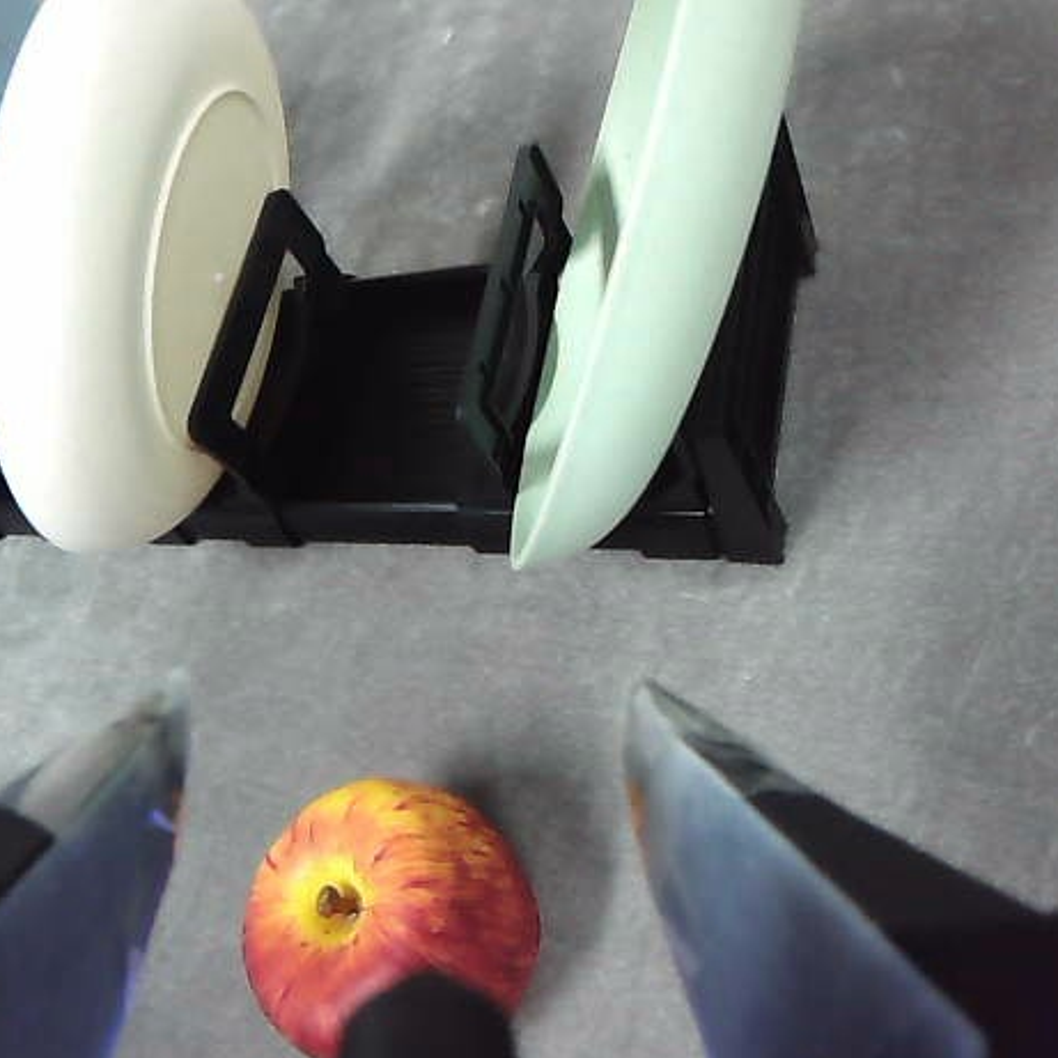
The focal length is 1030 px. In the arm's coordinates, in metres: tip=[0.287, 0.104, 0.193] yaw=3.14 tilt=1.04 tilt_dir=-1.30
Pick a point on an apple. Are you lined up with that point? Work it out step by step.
Apple: pixel (389, 884)
Going straight down, the gripper lands at: (699, 973)
Gap right in the picture ≈ -0.059 m
Gap up in the picture ≈ 0.013 m
Picture right, in the arm's axes = (cos(yaw), sin(yaw)) = (cos(3.14), sin(3.14)) = (-1.000, 0.002)
Picture up, in the arm's axes = (-sin(yaw), cos(yaw)) = (-0.002, -1.000)
Move = gap right · picture right + gap up · picture up = -0.059 · (-1.000, 0.002) + 0.013 · (-0.002, -1.000) = (0.059, -0.013) m
Target = tip + move = (0.287, 0.104) + (0.059, -0.013) = (0.346, 0.091) m
Distance to move = √(0.059² + (-0.013)²) = 0.060 m
Lined up (within 0.02 m)? 0.060 ≥ 0.02, so no
